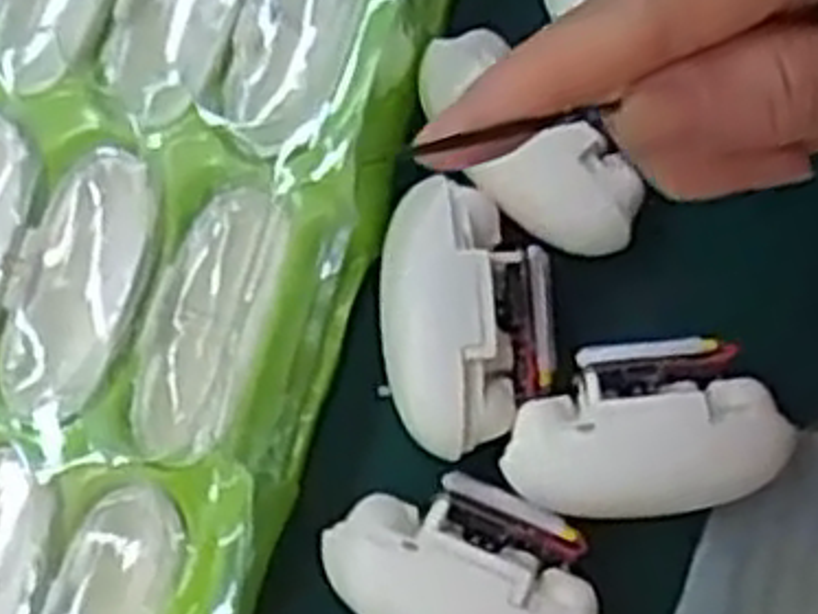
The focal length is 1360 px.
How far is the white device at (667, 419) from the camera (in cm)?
32.2
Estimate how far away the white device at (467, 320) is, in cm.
32.0
